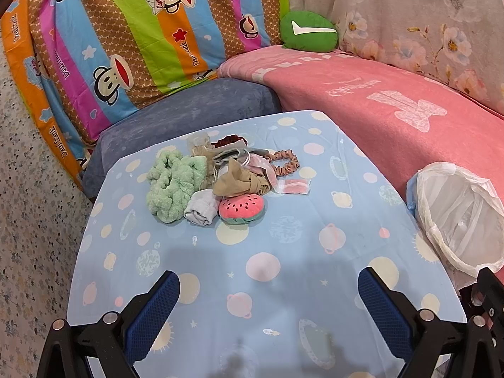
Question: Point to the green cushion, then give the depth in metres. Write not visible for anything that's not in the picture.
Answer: (309,32), 0.969 metres

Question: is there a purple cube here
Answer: nope

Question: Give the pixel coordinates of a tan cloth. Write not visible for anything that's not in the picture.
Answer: (242,182)

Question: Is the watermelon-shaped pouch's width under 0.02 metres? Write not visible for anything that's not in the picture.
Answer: nope

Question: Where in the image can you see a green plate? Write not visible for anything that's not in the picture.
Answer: not visible

